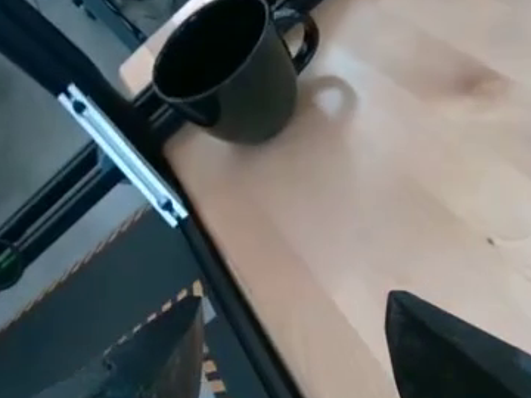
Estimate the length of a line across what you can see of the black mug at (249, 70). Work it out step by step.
True size ≈ 11.7 cm
Edge pixels: (169, 39), (296, 89)
Size in pixels = sqrt((296 - 169)^2 + (89 - 39)^2) = 136 px
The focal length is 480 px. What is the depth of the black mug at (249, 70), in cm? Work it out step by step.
Distance = focal length * true size / size in pixels = 480 * 11.7 / 136 = 41.3 cm
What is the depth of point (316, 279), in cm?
33.4
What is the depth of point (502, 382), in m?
0.066
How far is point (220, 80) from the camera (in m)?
0.430
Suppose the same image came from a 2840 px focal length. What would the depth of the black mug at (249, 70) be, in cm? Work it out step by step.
Distance = focal length * true size / size in pixels = 2840 * 11.7 / 136 = 244.3 cm
